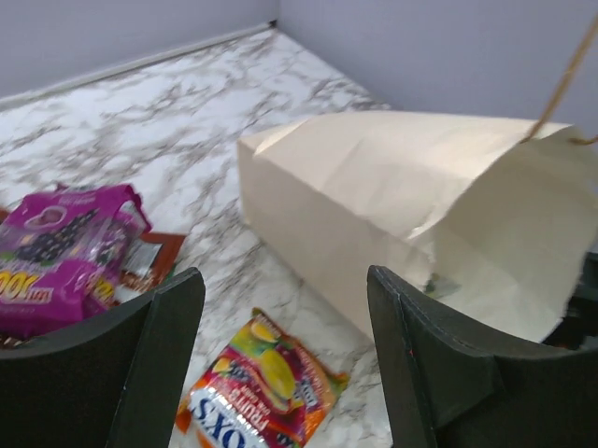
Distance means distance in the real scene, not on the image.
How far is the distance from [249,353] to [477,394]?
1.093 feet

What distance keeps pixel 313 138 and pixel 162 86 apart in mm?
428

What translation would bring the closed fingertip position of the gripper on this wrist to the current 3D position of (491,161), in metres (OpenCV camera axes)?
(0.116, -0.057, 0.060)

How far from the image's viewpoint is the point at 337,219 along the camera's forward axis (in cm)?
29.4

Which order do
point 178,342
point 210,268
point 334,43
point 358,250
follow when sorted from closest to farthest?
point 178,342 → point 358,250 → point 210,268 → point 334,43

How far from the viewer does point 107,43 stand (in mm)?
637

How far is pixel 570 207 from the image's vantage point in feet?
1.05

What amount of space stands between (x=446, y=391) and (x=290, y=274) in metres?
0.41

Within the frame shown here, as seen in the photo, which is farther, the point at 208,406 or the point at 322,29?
the point at 322,29

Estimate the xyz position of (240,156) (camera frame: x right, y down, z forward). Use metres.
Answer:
(-0.074, -0.087, 0.438)

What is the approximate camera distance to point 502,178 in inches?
14.94

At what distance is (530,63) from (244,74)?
0.50m

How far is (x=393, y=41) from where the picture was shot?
71.5 cm

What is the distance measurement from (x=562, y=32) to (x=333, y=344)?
1.826 feet

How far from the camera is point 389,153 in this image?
0.27m

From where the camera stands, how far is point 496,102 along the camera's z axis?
64.1 centimetres

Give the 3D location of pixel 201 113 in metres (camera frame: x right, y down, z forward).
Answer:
(-0.174, -0.199, 0.628)

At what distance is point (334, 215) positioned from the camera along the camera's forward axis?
296 mm

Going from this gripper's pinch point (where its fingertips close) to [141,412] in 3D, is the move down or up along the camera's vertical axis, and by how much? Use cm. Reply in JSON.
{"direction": "down", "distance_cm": 2.7}

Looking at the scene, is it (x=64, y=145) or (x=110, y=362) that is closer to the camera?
(x=110, y=362)

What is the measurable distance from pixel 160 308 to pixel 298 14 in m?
0.90

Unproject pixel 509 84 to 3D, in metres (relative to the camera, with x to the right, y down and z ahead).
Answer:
(0.351, -0.245, 0.613)

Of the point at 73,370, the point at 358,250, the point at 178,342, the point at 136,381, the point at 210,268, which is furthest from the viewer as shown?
the point at 210,268

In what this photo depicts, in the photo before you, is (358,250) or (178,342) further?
(358,250)

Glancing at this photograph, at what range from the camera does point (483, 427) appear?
6.2 cm

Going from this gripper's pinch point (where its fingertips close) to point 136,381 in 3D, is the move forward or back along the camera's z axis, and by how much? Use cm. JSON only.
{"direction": "back", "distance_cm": 6.2}

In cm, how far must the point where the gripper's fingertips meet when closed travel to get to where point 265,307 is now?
30.5
